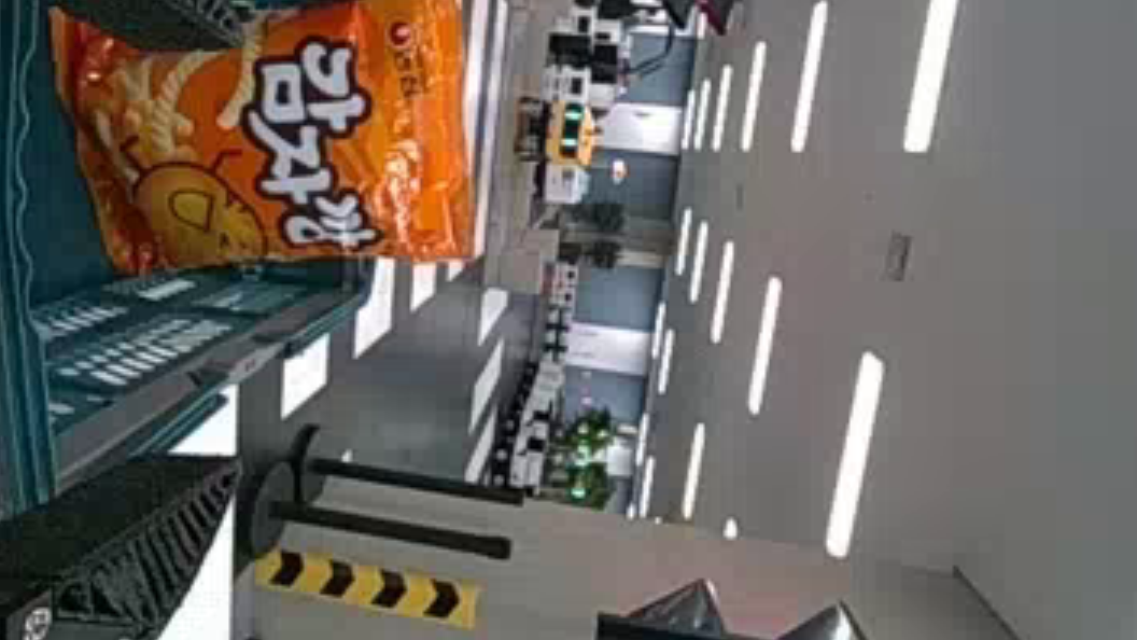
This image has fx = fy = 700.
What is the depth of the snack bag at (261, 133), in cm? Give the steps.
Real size ≈ 21.6 cm
Endpoints: (80, 152), (459, 114)
Size in pixels = √((459 - 80)² + (152 - 114)²) = 381 px
Distance = focal length × real size / size in pixels = 700 × 21.6 / 381 = 39.7 cm
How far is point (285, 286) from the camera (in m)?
0.476
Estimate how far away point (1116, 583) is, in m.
2.071
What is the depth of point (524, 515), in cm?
297.2
